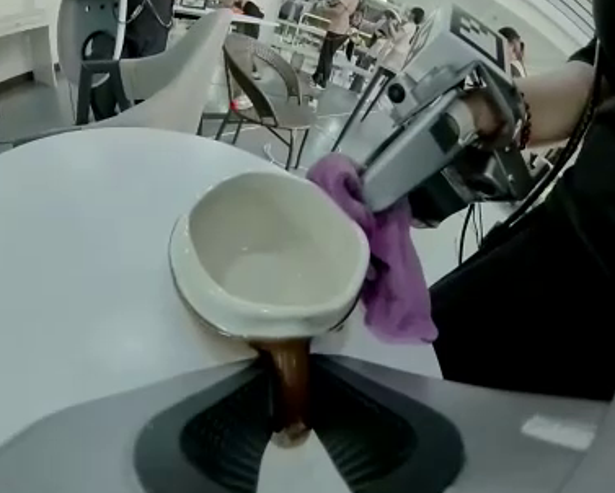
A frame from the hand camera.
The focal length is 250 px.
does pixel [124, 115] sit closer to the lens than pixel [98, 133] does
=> no
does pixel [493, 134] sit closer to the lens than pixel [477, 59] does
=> no
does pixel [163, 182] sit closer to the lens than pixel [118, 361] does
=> no
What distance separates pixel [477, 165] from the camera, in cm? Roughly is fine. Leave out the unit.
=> 17
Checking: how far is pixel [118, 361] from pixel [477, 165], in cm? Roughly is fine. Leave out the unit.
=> 28
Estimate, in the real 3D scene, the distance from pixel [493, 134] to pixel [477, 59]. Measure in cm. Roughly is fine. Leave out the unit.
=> 6
